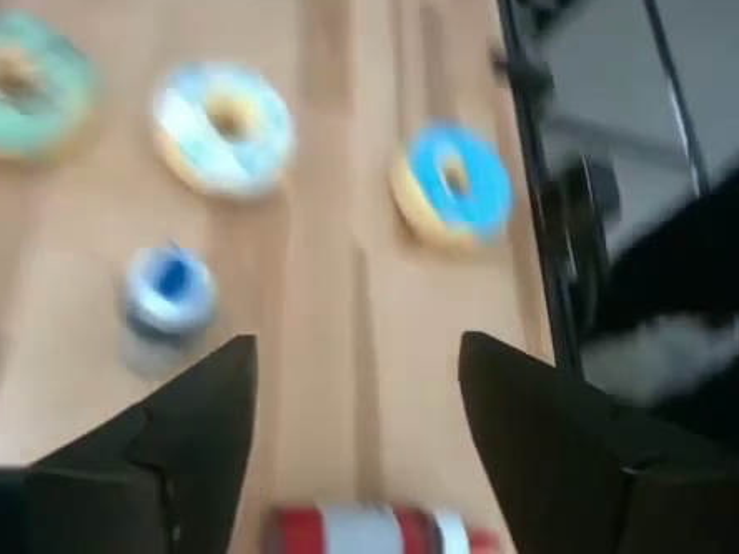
1. If the robot grabbed the green donut when it meant to grab the small red bottle @ 307,529, did it err to the right or left?
Left.
2. Seen from behind a backlit sign showing this photo, does the small red bottle @ 307,529 appear to the right or left of the green donut?
Left.
